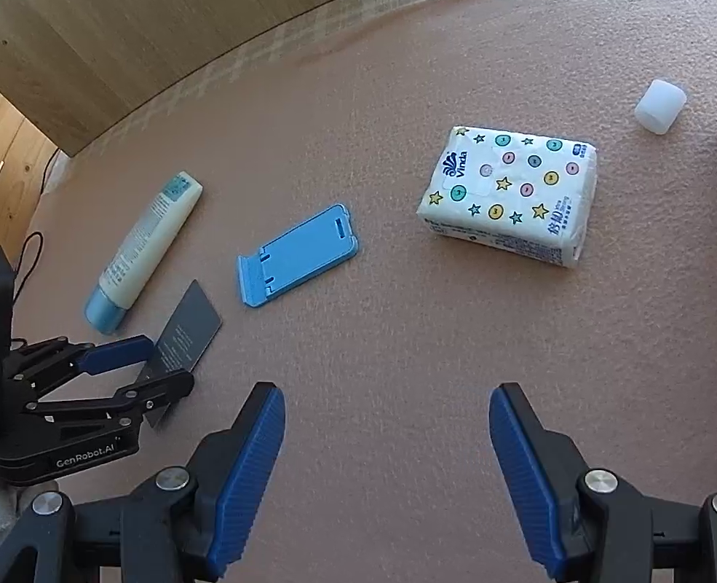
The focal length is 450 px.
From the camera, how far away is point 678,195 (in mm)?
168

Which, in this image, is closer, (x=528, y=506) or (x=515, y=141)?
(x=528, y=506)

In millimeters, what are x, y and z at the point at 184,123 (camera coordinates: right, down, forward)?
(-174, -164, 399)

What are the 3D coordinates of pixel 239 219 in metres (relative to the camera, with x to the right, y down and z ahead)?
(-0.083, -0.049, 0.302)

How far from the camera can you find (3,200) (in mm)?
523

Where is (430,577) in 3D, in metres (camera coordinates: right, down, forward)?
(0.030, 0.127, 0.168)

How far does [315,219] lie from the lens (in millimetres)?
261

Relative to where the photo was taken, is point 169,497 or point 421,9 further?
point 421,9

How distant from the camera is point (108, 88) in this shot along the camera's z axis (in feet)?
1.49

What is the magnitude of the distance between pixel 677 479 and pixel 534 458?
114 millimetres

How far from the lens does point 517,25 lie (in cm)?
24.5

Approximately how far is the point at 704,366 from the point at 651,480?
0.05 metres

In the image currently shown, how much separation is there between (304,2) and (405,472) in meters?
0.40

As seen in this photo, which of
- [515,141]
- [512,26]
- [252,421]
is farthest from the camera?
[512,26]

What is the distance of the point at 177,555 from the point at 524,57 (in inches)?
11.29

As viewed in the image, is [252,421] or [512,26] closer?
[252,421]

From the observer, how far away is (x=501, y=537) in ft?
0.53

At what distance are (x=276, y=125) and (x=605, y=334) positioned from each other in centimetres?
26.8

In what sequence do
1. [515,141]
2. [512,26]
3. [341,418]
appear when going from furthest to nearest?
[512,26] > [341,418] > [515,141]

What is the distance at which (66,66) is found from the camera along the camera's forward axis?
1.366ft

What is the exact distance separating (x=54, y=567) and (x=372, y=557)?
0.17 m

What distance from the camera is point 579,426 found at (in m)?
0.16

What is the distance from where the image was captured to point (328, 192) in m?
0.27
